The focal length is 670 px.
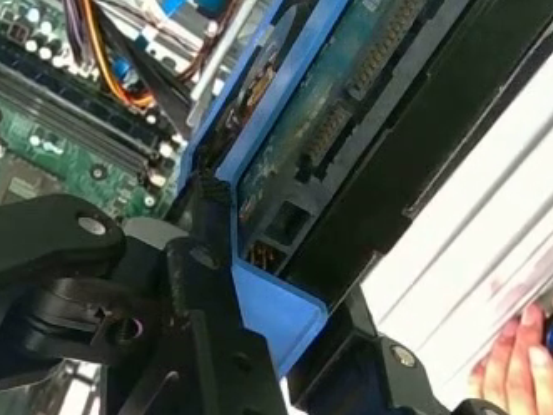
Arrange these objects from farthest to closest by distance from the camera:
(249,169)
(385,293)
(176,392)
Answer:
(385,293) → (249,169) → (176,392)

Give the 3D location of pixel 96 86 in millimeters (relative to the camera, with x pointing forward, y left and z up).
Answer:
(407, 110, 74)

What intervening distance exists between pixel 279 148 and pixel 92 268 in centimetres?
4.6

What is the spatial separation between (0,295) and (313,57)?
76mm

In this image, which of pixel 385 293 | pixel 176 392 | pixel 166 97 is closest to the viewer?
pixel 176 392

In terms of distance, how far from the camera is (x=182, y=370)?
0.282 ft

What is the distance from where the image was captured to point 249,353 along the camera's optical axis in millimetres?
90

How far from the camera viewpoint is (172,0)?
34.5cm

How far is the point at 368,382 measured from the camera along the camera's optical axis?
117 mm

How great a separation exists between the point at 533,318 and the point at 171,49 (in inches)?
12.52

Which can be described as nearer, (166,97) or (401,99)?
(401,99)

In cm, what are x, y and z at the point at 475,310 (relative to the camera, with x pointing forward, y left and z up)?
(50.8, -15.0, -7.8)

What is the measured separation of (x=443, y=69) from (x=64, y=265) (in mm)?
68

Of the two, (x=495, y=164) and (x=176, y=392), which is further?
(x=495, y=164)

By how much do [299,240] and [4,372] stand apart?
0.058 m

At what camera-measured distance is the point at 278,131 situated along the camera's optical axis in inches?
5.51

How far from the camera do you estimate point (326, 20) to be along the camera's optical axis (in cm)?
13.1

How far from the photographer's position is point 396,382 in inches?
4.43

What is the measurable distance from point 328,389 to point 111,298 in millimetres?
48

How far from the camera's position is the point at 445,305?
506 mm

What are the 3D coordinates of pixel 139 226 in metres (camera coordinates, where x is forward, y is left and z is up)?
(0.122, 0.025, -0.004)

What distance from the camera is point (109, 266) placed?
0.358 ft

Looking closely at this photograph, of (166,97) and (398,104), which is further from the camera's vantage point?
(166,97)
